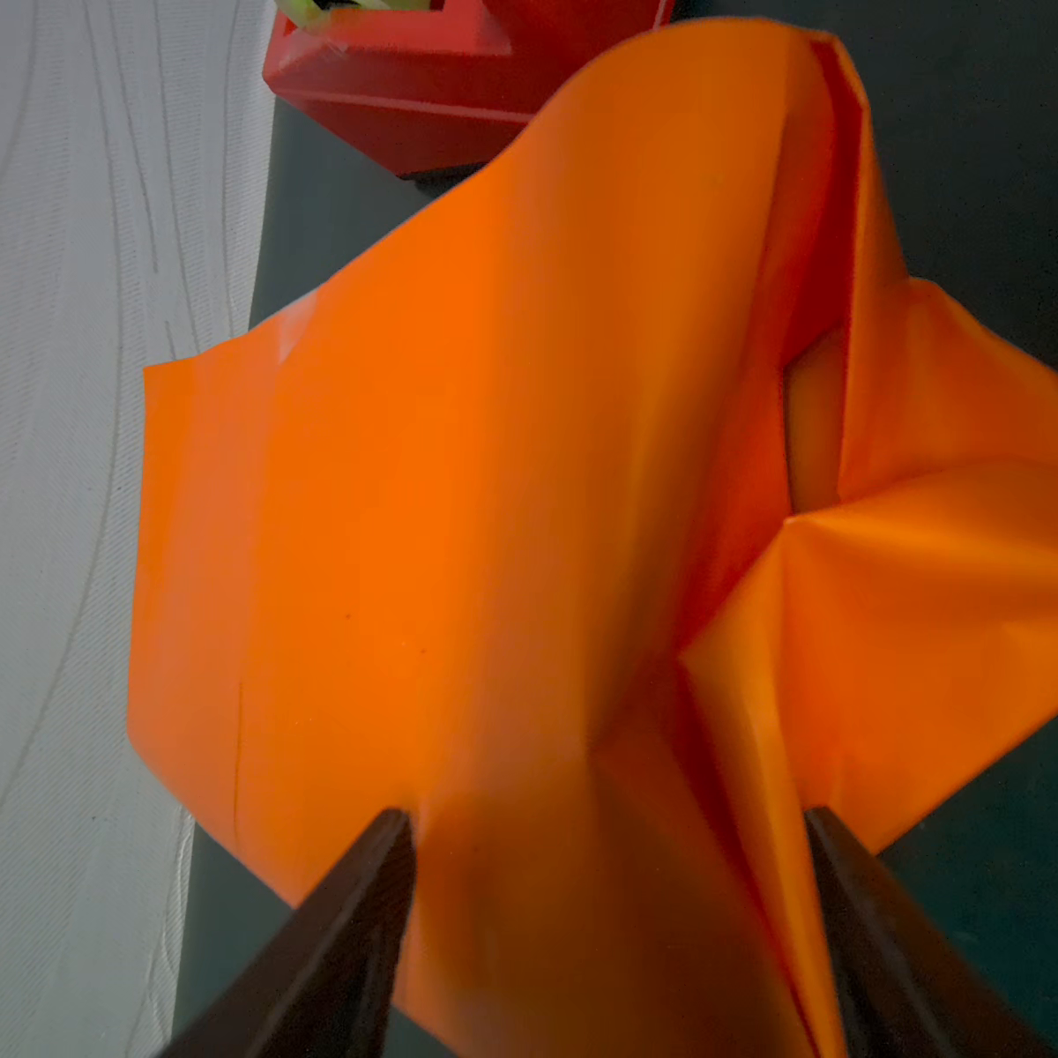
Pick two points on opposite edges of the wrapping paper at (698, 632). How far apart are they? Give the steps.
Real size ≈ 14.5 cm
Endpoints: (360, 257), (887, 842)
Size in pixels = sqrt((887 - 360)^2 + (842 - 257)^2) = 787 px
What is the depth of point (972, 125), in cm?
12.7
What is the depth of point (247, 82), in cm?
42.0
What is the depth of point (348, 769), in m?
0.11
